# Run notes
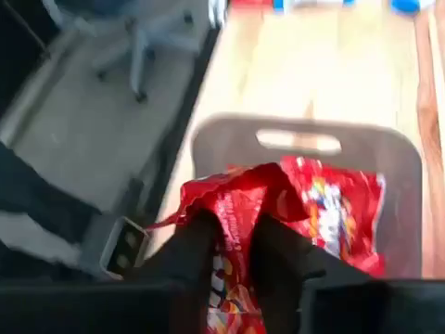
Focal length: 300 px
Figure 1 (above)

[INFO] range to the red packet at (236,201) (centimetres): 9.5
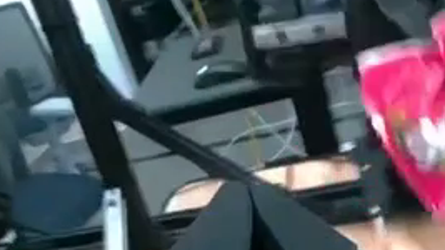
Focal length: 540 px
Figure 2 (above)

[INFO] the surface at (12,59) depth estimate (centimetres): 311.4
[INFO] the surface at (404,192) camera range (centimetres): 65.7
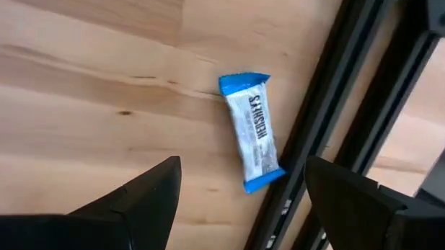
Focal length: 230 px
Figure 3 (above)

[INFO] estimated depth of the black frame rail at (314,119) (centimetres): 17.5
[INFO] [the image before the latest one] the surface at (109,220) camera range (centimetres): 69.5
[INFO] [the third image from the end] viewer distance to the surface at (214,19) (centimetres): 40.3
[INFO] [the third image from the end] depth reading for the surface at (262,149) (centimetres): 23.0
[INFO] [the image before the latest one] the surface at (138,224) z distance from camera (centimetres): 72.5
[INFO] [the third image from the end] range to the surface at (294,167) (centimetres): 20.9
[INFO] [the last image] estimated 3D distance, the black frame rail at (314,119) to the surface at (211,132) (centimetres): 7.8
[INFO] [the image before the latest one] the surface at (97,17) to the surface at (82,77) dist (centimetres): 304.0
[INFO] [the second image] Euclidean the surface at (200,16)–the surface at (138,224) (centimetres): 307.6
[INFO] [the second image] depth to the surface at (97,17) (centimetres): 353.9
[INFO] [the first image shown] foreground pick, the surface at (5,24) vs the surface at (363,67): surface at (363,67)
